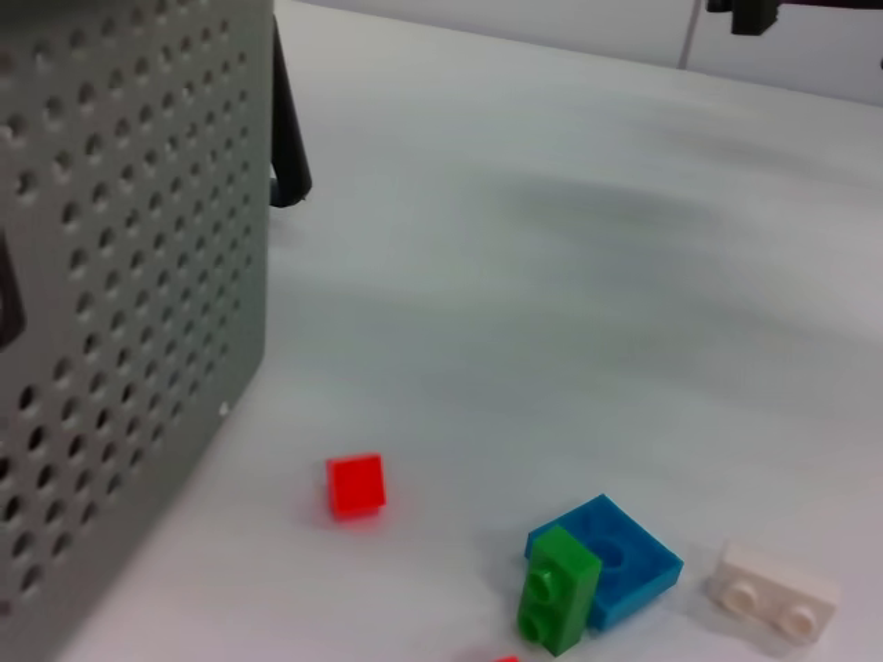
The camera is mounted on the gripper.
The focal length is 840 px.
The real width of the red block at (356, 493) is roughly 1.6 cm.
The blue block at (639, 568) lies at roughly 23.4 cm from the camera.
The distance from the red block at (356, 493) to the blue block at (639, 568) is 8.4 cm.
